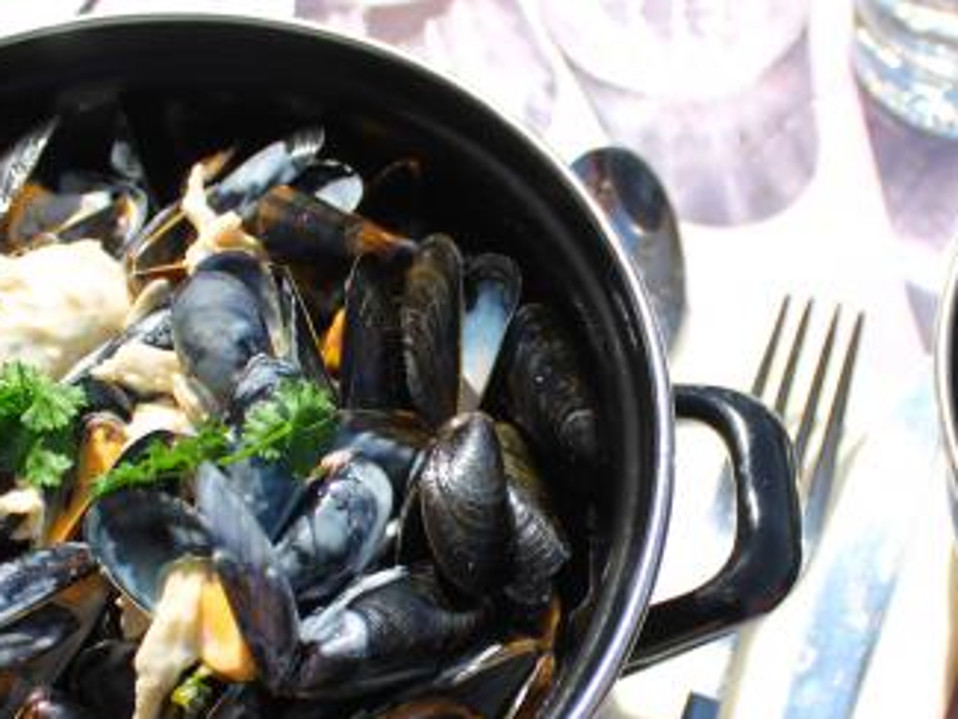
1. what depth is the parsley sprig located at column 260, row 440 at
Give it in mm.
375
2. Report the depth value at the open mussel shell located at column 249, row 573. Give it in mm.
355
3. Checking: how far is the spot at pixel column 72, row 484 from my camera right now, in mm?
388
4. Give me the depth of the spot at pixel column 420, row 166. Give it in mm.
415
